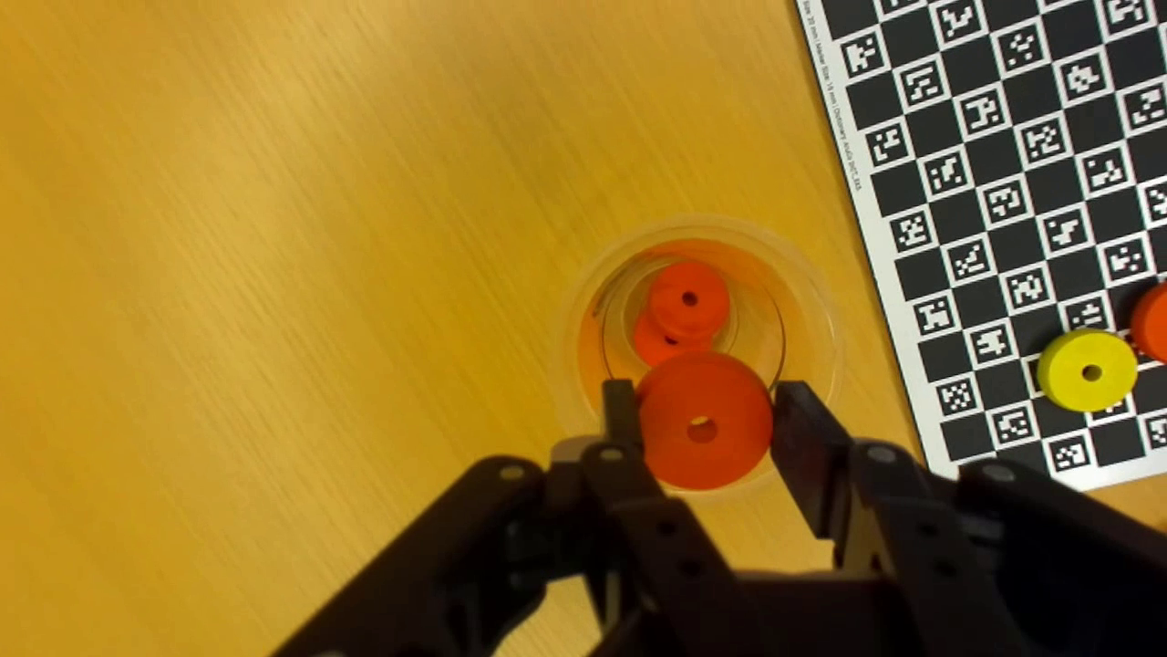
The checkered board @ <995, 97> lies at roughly 11.3 inches from the camera.
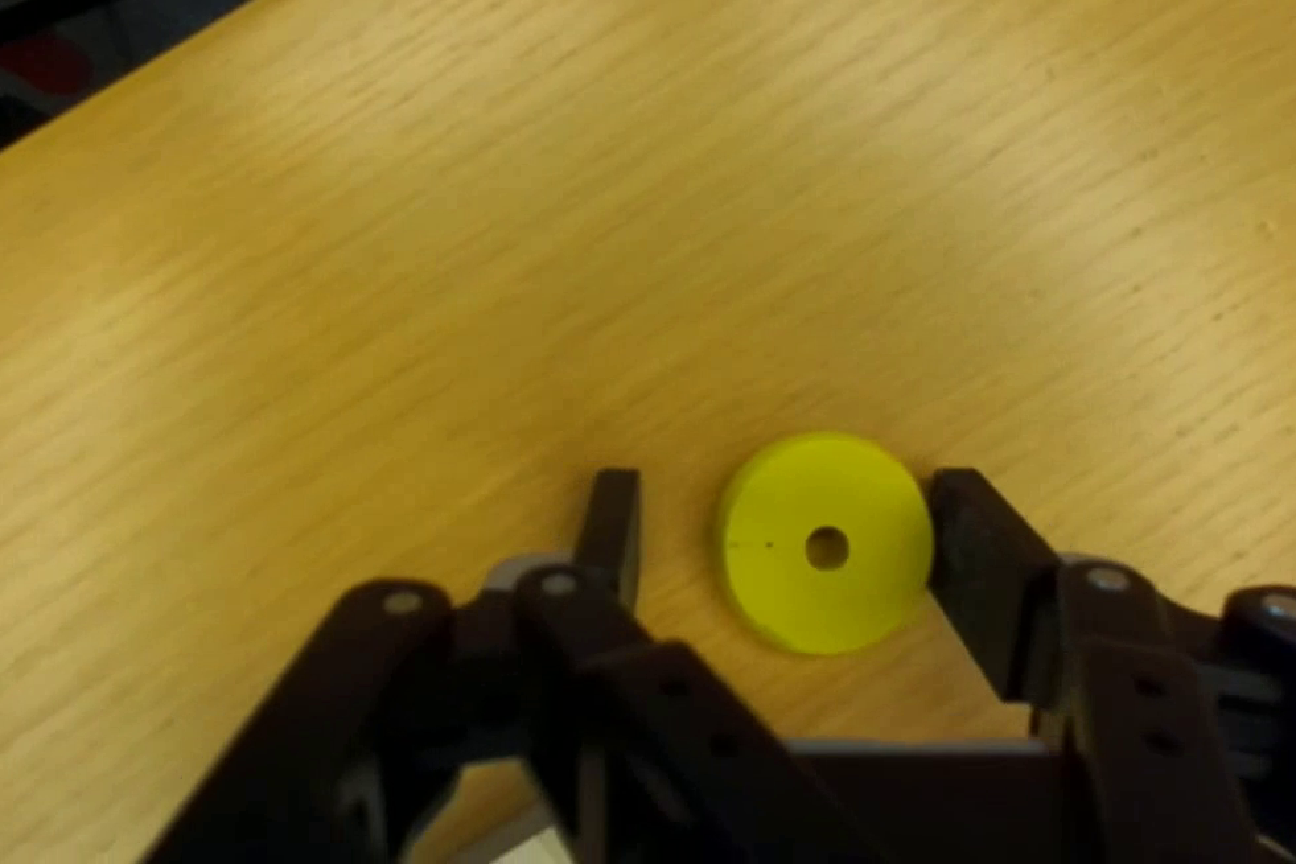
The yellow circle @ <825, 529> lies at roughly 6.5 inches from the camera.
